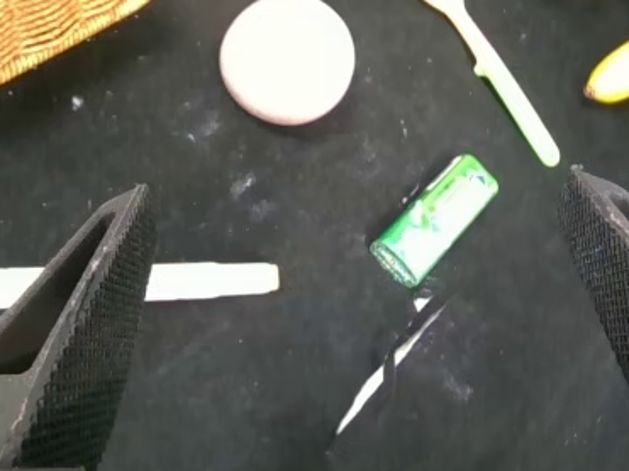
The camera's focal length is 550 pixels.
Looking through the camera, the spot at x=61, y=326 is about 7.8 centimeters away.
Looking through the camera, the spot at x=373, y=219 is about 30.0 centimeters away.
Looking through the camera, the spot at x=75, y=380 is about 7.8 centimeters away.
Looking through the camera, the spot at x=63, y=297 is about 8.6 centimeters away.
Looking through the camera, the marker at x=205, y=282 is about 25.3 centimeters away.
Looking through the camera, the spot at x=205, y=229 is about 26.8 centimeters away.
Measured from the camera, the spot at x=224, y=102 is 28.8 centimeters away.
